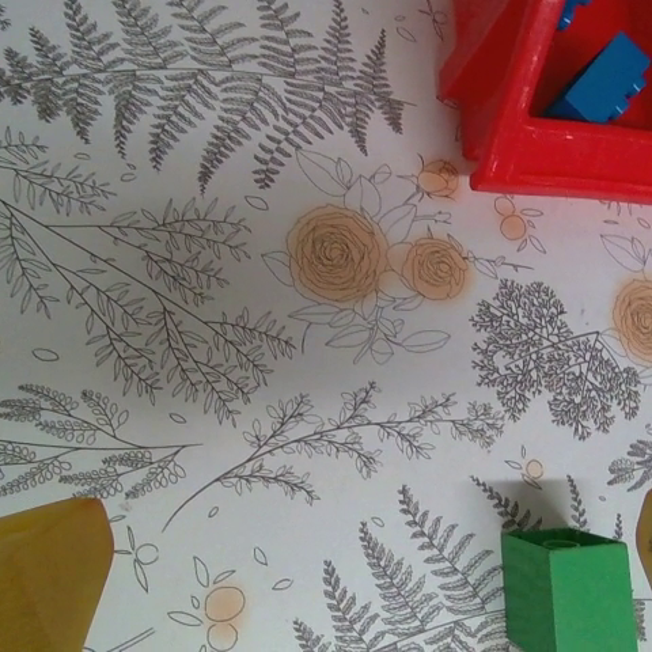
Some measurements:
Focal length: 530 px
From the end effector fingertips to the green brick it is 0.117 m.
